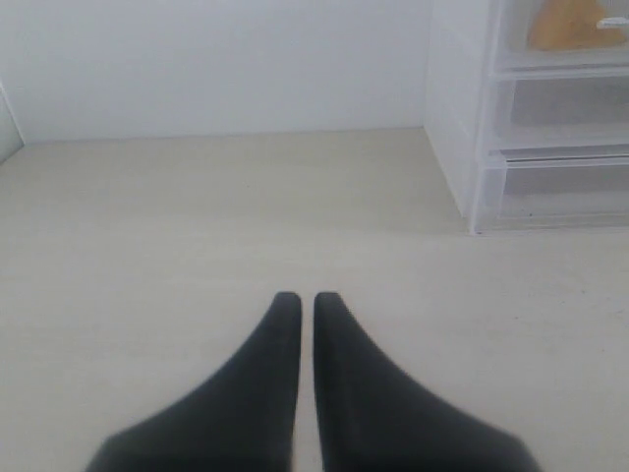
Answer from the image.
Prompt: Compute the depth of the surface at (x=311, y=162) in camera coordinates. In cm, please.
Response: 60 centimeters

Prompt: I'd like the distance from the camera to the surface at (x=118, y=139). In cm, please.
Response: 70 centimeters

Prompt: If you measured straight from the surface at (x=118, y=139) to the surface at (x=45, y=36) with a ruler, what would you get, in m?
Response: 0.15 meters

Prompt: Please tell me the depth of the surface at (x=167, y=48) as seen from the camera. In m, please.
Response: 0.63 meters

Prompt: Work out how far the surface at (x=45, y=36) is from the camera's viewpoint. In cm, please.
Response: 63 centimeters

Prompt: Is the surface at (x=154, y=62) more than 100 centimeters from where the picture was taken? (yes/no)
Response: No

